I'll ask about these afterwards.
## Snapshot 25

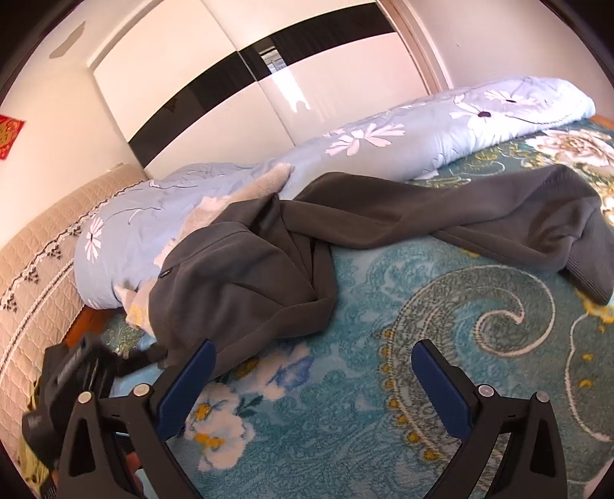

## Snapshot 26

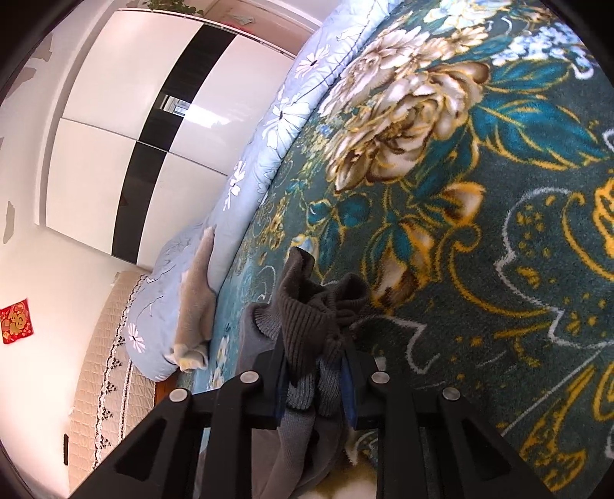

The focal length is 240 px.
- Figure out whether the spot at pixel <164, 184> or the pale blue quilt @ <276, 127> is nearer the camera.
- the pale blue quilt @ <276, 127>
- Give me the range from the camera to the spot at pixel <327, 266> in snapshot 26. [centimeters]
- about 22.3 centimeters
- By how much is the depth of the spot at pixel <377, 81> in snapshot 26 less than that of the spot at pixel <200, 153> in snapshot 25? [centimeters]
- 101.6 centimeters
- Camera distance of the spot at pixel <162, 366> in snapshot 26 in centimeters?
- about 90.4 centimeters
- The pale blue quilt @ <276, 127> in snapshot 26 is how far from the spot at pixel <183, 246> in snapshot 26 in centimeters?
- about 89.1 centimeters
